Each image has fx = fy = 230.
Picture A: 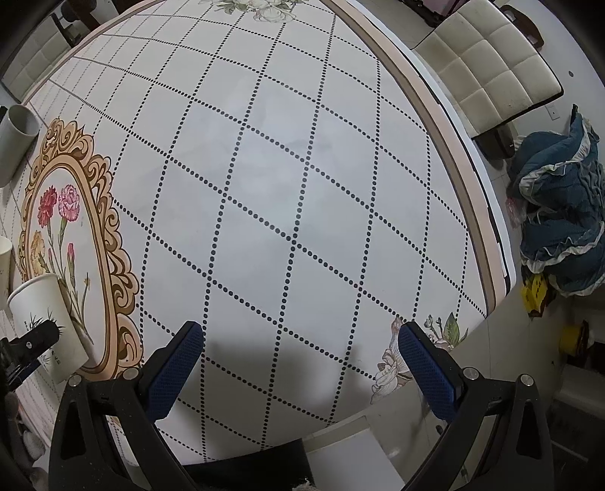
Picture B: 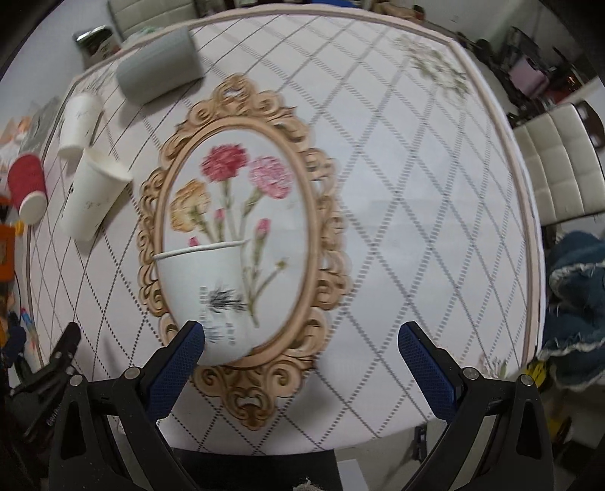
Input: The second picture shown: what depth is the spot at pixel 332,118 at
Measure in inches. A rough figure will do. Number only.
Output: 9
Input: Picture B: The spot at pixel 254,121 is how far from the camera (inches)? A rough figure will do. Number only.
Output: 9
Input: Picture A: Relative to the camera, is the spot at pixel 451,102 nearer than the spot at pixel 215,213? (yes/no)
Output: no
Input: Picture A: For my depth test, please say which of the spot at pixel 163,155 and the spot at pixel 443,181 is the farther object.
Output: spot at pixel 443,181
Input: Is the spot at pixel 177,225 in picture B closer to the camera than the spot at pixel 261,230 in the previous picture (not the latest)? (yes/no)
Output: no
